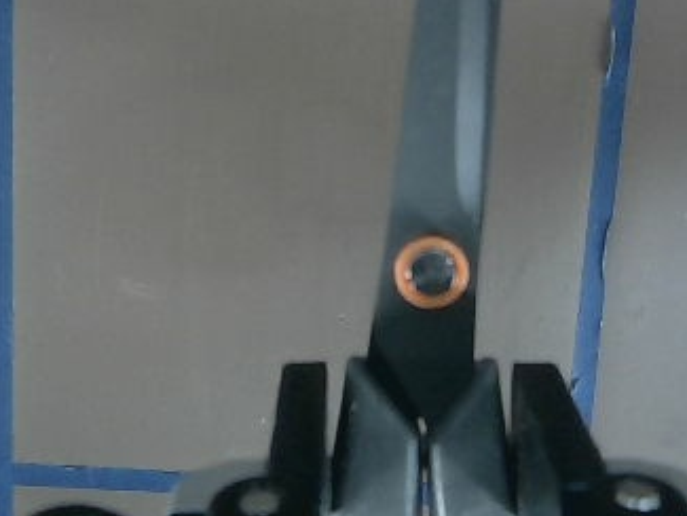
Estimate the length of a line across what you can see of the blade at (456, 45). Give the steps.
Real span: about 1.2 cm
Edges: (410, 42), (492, 48)
Span in the image = sqrt((492 - 410)^2 + (48 - 42)^2) = 82 px
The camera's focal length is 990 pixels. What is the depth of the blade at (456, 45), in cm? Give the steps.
Distance = focal length * real span / span in the image = 990 * 1.2 / 82 = 14.5 cm
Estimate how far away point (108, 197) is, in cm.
39.1
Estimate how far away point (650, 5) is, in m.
0.38
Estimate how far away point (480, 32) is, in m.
0.14
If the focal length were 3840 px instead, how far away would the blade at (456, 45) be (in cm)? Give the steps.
Distance = focal length * real span / span in the image = 3840 * 1.2 / 82 = 56.2 cm
